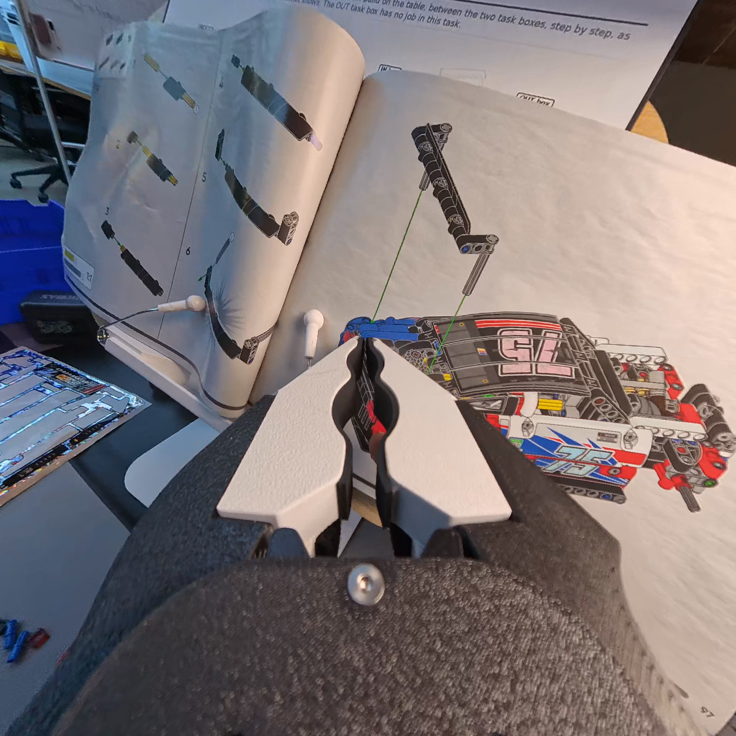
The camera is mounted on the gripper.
Q1. Which has more distance from the camera: the spot at pixel (150, 498) or the spot at pixel (573, 335)?
A1. The spot at pixel (150, 498) is more distant.

Q2. For my depth test, please say which of the spot at pixel (243, 122) and the spot at pixel (399, 419) is the farther object.
A2. The spot at pixel (243, 122), by depth.

Q3. Tell me how far into the scene the spot at pixel (421, 502) sits, measured from the camera. Round it.
A3. Roughly 0.07 meters.

